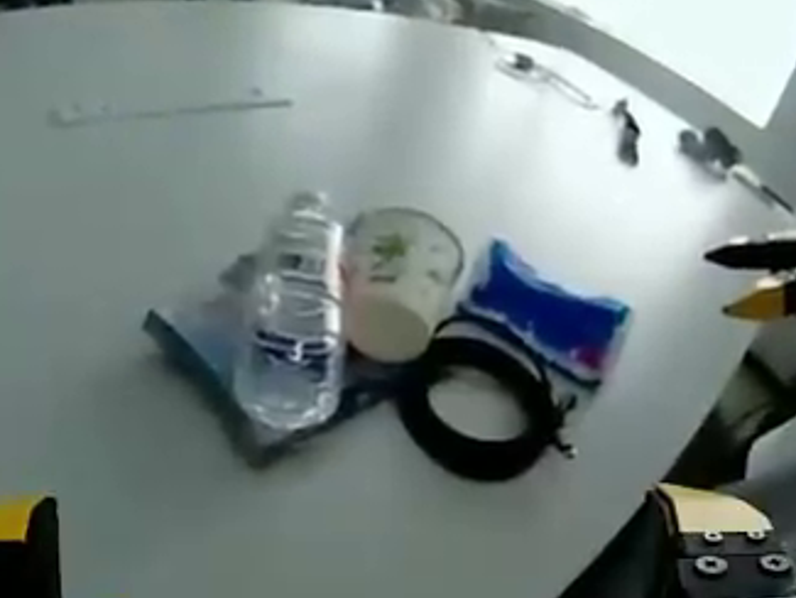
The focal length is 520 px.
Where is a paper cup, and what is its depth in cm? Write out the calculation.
Position in the image: (402, 253)
Edge pixels: (401, 362), (407, 210)
Apparent size = sqrt((407 - 401)^2 + (362 - 210)^2) = 152 px
Actual size: about 9.6 cm
Depth = focal length * actual size / apparent size = 520 * 9.6 / 152 = 32.8 cm
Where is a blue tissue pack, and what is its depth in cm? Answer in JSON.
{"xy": [571, 327], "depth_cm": 37.6}
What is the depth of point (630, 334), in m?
0.42
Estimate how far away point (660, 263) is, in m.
0.55
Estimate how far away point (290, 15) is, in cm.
103.6
